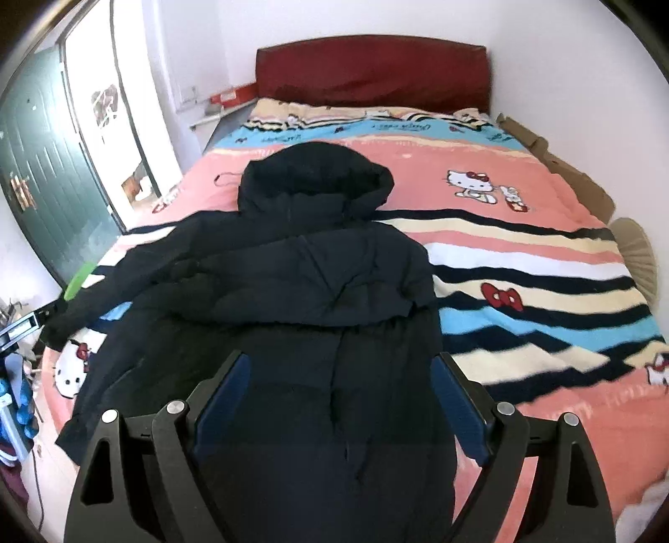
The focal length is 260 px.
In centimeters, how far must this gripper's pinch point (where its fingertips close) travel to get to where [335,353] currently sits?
16.2

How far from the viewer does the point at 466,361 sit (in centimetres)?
27.0

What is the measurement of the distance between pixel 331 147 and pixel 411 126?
27.25 inches

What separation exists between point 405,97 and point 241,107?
1.02 metres

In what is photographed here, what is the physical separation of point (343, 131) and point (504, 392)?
1110 millimetres

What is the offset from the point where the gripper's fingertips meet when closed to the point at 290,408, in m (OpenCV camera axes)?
(-0.048, 0.081, 0.093)

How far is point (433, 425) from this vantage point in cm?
19.9

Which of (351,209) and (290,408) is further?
(351,209)

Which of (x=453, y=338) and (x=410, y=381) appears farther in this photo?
(x=453, y=338)

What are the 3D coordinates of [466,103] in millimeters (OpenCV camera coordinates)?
(778, -1122, 1159)

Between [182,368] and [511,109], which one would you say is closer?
[182,368]

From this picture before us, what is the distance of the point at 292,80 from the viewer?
1211 mm

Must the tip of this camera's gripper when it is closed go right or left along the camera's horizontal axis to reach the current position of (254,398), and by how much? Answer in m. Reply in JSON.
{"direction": "left", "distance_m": 0.087}

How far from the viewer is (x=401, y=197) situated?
23.40 inches

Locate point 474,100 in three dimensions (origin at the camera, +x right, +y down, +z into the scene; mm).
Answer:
(832, -1144, 1131)

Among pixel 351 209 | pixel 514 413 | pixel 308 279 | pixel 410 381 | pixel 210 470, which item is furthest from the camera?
pixel 351 209

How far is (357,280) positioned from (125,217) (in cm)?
242.6

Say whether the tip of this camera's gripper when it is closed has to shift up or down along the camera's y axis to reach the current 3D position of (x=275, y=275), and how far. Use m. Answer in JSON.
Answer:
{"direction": "up", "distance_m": 0.051}

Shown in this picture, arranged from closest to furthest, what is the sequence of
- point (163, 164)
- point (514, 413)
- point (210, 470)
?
1. point (514, 413)
2. point (210, 470)
3. point (163, 164)

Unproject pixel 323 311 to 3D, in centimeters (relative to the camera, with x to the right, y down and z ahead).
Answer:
(-2.1, 3.3, 31.9)

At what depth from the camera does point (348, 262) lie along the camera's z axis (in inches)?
14.31

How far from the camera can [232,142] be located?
107.2 centimetres

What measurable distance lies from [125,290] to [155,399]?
29.4 cm

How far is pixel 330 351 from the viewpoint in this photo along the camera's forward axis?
0.29 metres

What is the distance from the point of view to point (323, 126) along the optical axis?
1089 millimetres

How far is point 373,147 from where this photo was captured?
0.84 metres

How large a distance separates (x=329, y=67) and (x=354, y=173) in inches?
47.86
